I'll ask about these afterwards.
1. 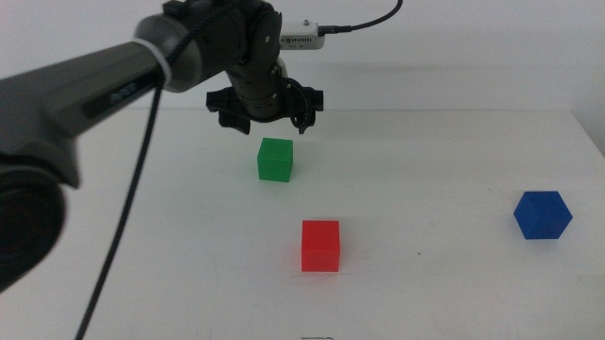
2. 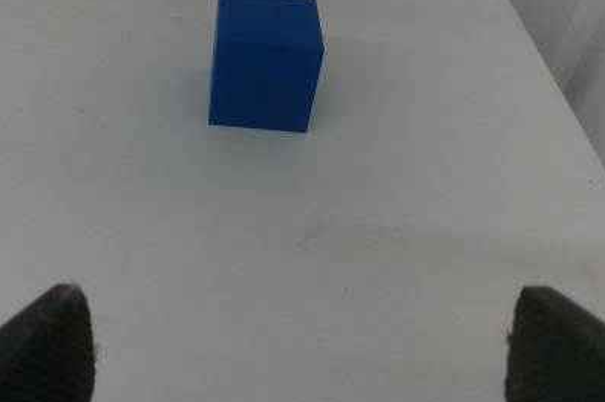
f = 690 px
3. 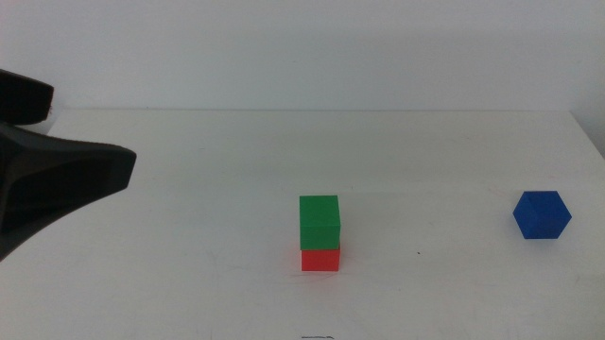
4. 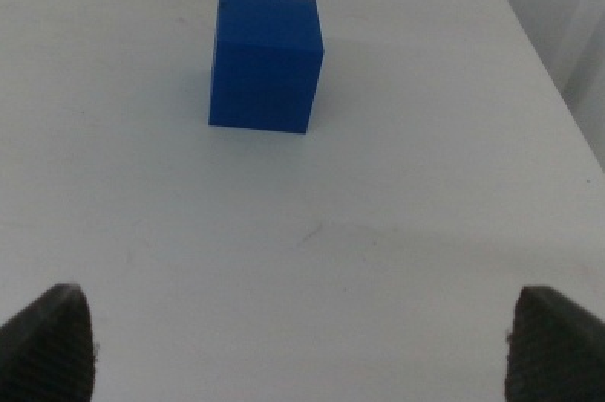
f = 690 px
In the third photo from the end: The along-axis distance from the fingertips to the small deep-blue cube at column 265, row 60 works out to 23 cm.
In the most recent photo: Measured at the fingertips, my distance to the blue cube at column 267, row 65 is 22 cm.
